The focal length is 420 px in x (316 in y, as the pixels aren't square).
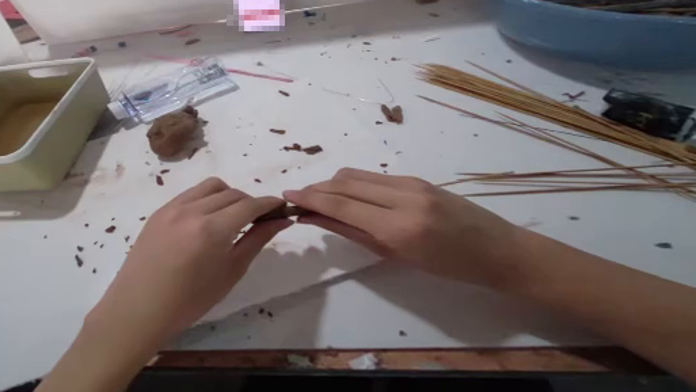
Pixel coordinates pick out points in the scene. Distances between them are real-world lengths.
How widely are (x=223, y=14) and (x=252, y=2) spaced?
0.076m

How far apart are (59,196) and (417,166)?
0.404 meters

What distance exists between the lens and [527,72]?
0.602 m

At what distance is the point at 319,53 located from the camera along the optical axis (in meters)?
0.634

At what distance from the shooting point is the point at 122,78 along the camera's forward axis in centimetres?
58.8

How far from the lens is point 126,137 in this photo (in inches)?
19.99

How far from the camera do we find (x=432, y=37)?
66.3 centimetres

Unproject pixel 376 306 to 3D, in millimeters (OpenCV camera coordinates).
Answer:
(14, 107, 397)

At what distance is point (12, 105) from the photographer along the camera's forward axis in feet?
1.650

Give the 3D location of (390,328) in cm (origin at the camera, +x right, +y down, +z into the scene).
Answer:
(2.3, 12.3, 39.0)

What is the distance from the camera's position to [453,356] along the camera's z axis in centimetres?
39.1

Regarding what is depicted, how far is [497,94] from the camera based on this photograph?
570 millimetres

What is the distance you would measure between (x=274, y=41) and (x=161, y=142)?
0.347m

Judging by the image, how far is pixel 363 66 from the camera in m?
0.607

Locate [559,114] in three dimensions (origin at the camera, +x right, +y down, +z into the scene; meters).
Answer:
(0.229, -0.128, 0.547)

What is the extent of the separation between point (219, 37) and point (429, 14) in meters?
0.367

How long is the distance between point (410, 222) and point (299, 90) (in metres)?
0.341
